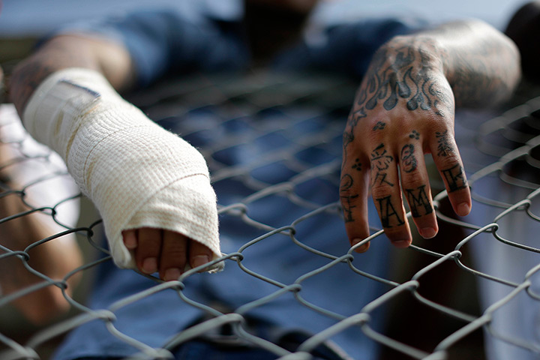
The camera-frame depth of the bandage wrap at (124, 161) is 48.8 cm.
